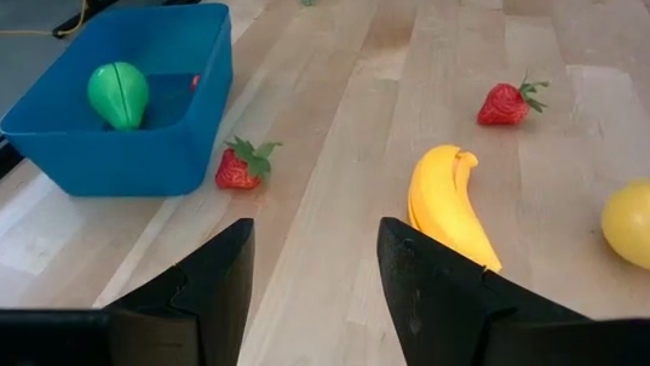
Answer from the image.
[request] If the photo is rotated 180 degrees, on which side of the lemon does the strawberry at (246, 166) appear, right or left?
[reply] Right
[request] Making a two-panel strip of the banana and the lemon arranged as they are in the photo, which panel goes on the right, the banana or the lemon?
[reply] The lemon
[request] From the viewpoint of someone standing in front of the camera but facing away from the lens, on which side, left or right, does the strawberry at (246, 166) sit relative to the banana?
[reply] Left
